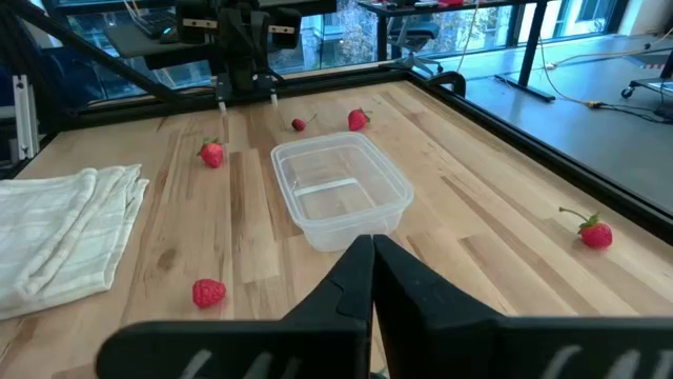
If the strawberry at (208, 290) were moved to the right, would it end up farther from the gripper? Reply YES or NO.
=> NO
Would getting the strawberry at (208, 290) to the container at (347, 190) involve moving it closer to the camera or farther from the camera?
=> Farther
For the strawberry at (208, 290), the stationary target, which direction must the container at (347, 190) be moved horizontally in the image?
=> Left
